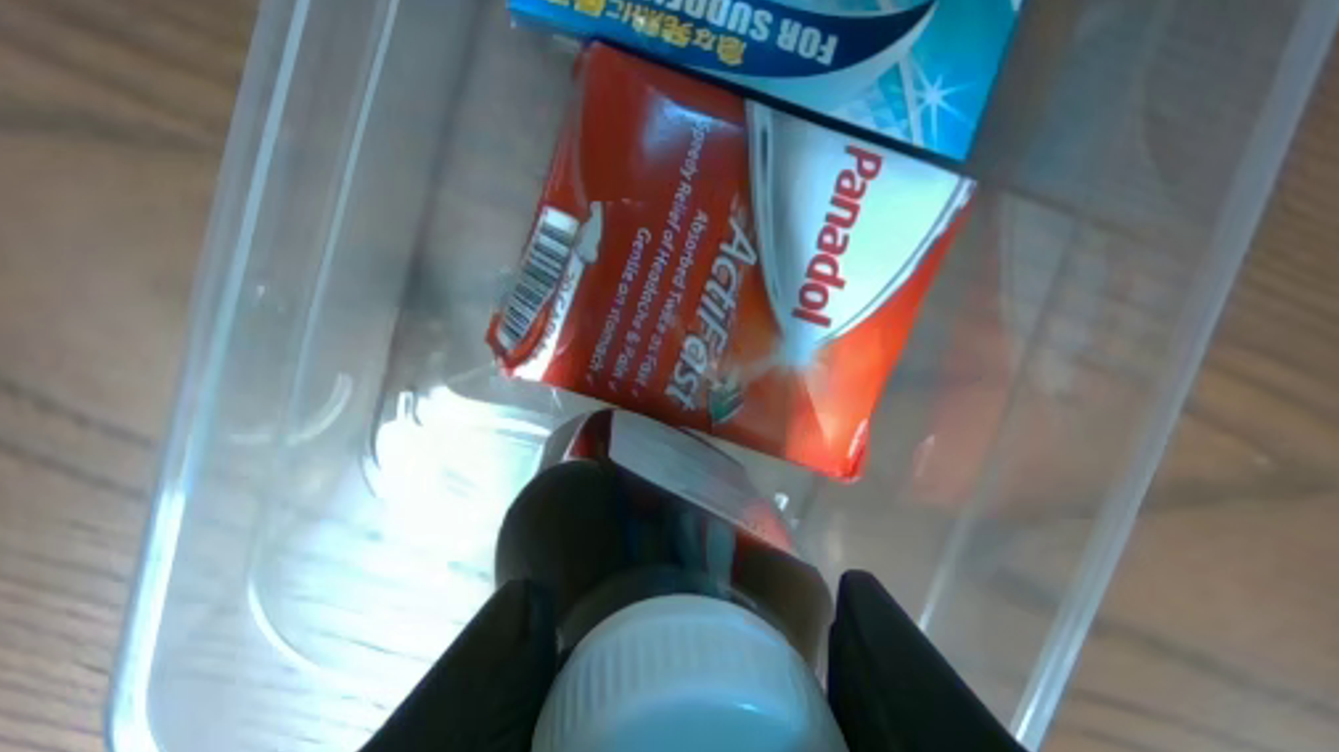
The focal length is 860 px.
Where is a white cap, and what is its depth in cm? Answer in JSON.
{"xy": [686, 710], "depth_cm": 7.0}
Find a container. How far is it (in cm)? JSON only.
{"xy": [355, 432], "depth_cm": 21.2}
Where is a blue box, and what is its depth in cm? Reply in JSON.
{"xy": [861, 22], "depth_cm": 17.3}
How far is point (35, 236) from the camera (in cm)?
19.7
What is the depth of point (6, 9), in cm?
18.8
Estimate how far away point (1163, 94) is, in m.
0.217
